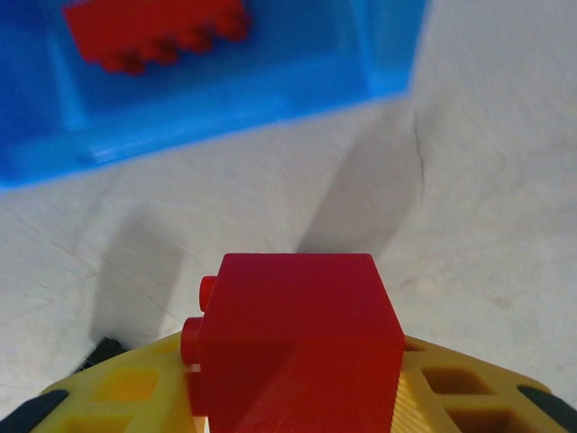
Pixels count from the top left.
- Tell me the distance between the camera and the held red brick at pixel (297, 329).
A. 3.7cm
B. 6.4cm
- B.
- Camera-wise, the surface at (188, 78) or the sorted red brick at pixel (153, 32), which is closer?
A. the surface at (188, 78)
B. the sorted red brick at pixel (153, 32)
- B.
- Which of these is closer to the viewer: the surface at (319, 235) or the surface at (136, 63)?
A. the surface at (319, 235)
B. the surface at (136, 63)
- B.
- please estimate depth for the surface at (325, 177)
A. 24.5cm
B. 17.3cm
C. 34.7cm
D. 12.2cm
- B.
- camera to the surface at (54, 244) distance pls
A. 84.2cm
B. 40.8cm
C. 173.5cm
D. 19.8cm
- D.
- How far off is the surface at (193, 380) from whoever took this picture?
A. 3.5cm
B. 5.0cm
C. 7.1cm
- C.
